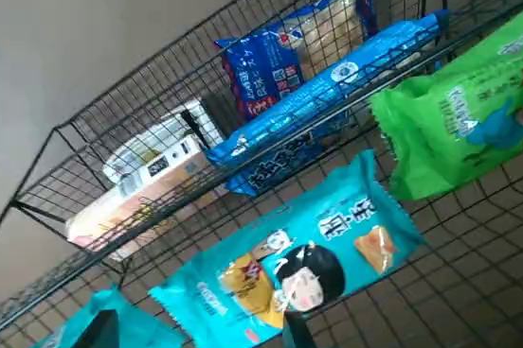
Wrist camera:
Determine whether the teal chip bag at <338, 237> is narrower than 0.029 m.
No

Along whichever side is longest, how long is the teal chip bag at <338, 237>?
I'd say 0.114 m.

